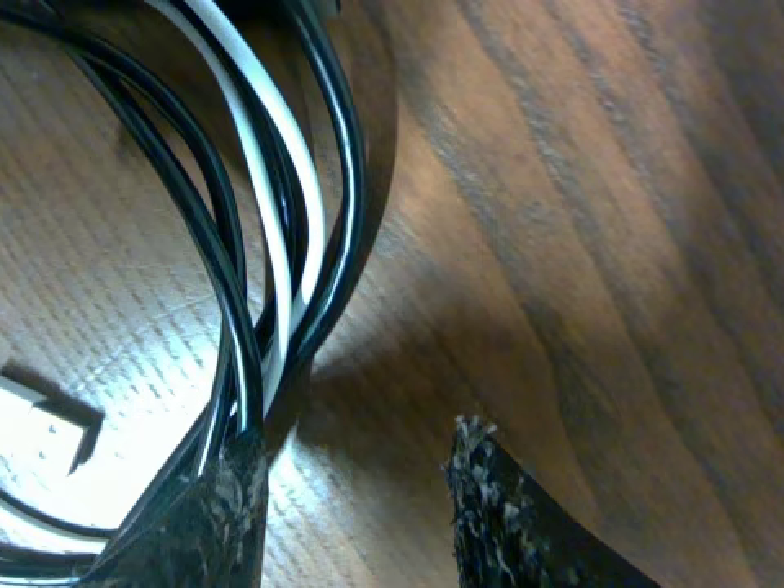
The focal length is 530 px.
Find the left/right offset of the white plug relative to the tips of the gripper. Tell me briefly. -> Approximately 7.4 cm left.
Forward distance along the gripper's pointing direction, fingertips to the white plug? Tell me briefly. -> Approximately 2.0 cm.
